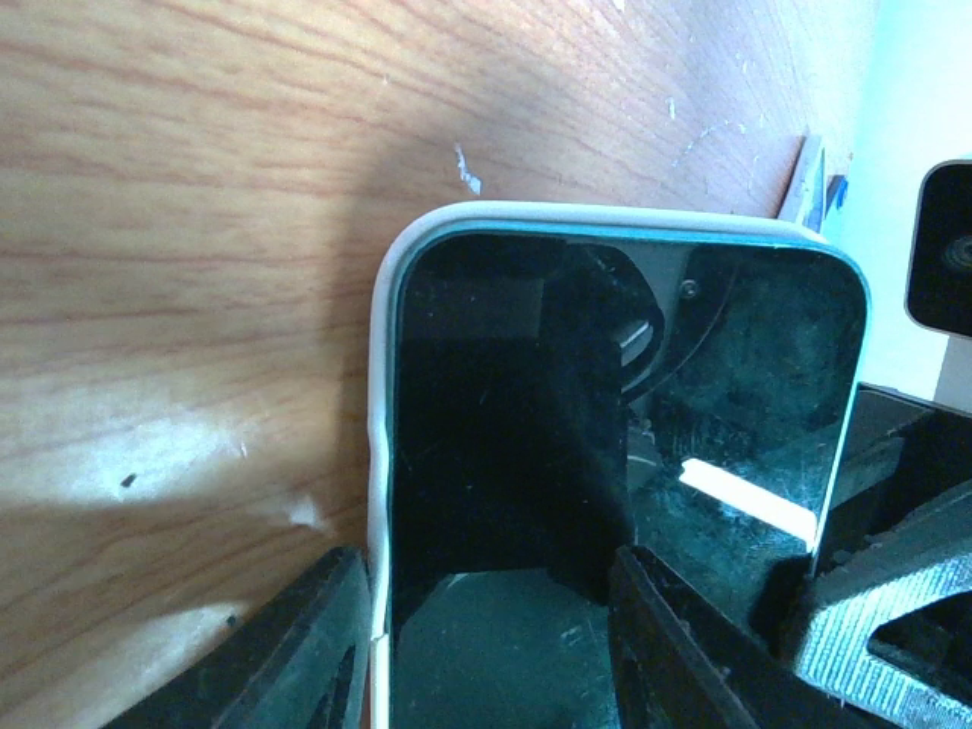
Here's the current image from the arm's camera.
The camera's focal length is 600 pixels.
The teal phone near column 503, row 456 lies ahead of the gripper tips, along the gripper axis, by 0.5 cm.
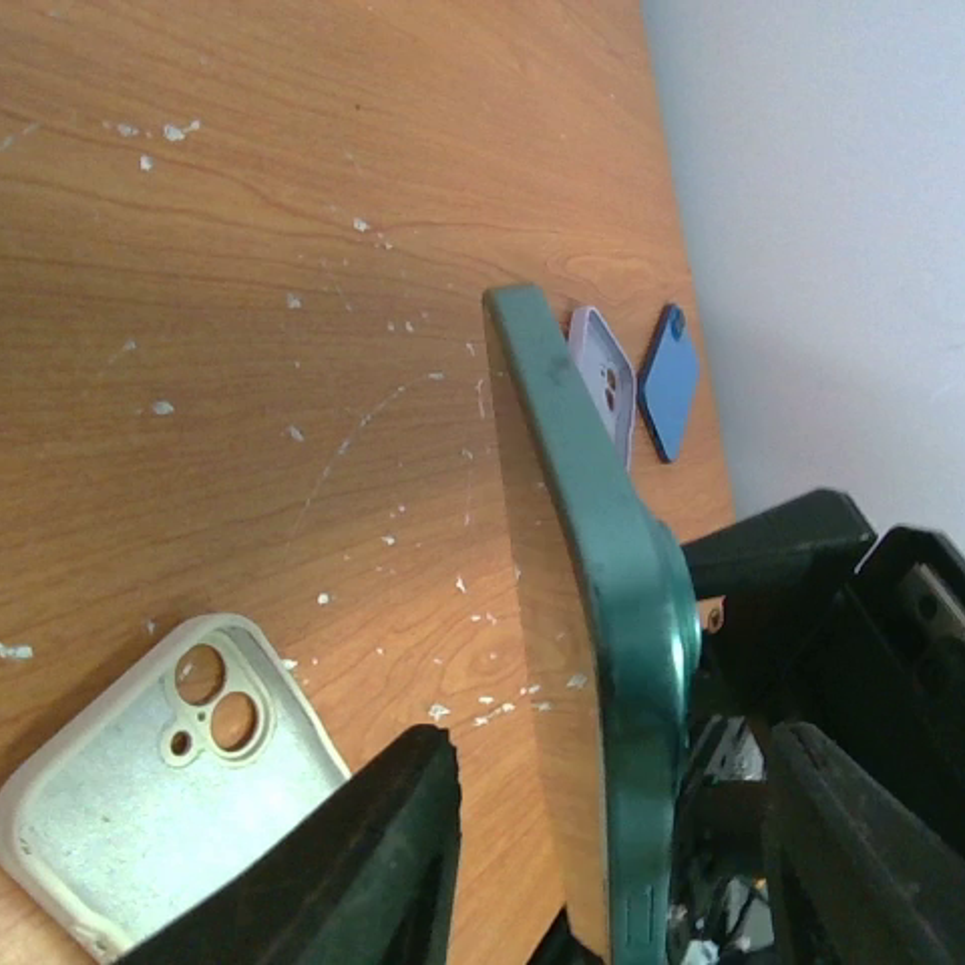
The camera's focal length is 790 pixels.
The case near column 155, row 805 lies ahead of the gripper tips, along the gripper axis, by 7.1 cm.
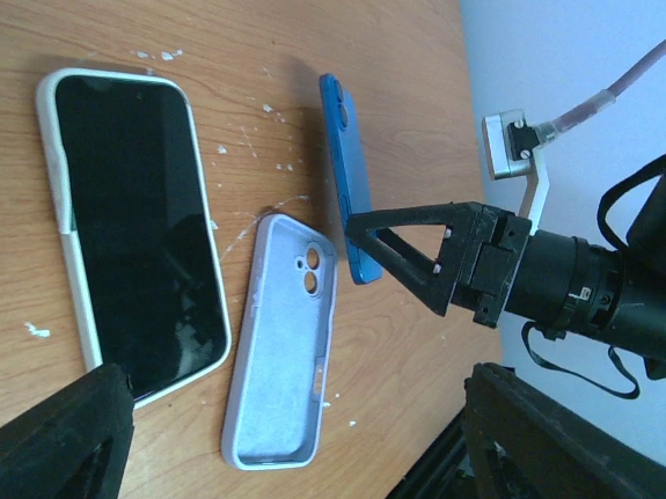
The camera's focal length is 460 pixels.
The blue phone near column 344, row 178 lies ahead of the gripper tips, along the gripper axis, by 21.9 cm.
